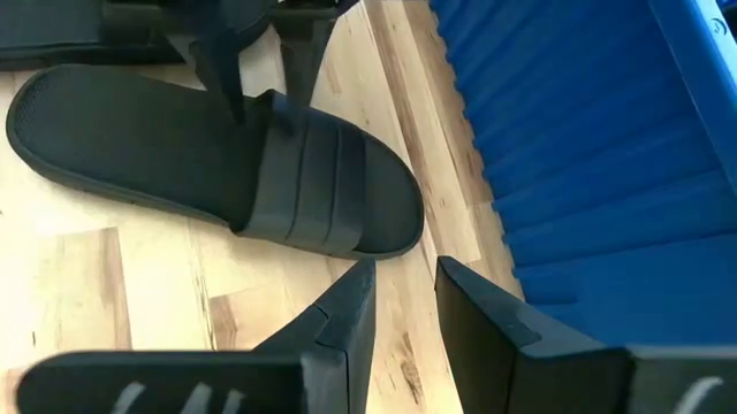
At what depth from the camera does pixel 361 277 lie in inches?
3.48

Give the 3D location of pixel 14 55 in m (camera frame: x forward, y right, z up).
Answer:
(0.213, -0.206, 0.088)

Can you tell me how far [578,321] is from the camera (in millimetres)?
273

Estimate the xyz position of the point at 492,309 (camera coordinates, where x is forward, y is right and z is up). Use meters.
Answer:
(0.072, 0.023, -0.020)

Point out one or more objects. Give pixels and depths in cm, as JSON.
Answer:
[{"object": "slide", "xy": [230, 173], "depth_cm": 23.6}]

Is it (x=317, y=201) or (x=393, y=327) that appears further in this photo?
(x=393, y=327)

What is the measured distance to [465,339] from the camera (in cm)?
8.0

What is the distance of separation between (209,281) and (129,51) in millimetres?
158

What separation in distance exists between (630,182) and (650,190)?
0.012 meters

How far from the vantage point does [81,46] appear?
226 millimetres

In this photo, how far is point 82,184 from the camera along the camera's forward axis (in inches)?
8.36

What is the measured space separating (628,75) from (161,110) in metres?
0.280

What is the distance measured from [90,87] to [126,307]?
13.3 cm

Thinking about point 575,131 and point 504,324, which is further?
point 575,131

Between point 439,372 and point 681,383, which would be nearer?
point 681,383

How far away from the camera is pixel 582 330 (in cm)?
27.1

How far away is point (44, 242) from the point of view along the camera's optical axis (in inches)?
8.51

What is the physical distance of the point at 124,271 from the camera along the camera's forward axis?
22.7 centimetres
